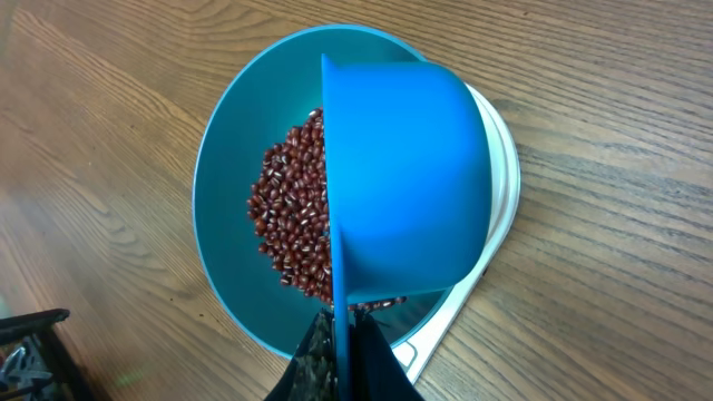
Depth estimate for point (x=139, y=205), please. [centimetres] ~41.8 cm
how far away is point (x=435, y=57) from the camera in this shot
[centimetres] ~25.9 cm
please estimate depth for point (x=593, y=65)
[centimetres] ~21.2 cm
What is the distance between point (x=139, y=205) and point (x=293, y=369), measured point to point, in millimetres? ~427 mm
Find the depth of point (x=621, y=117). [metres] ~0.204 m
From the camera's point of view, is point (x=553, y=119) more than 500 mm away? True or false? False
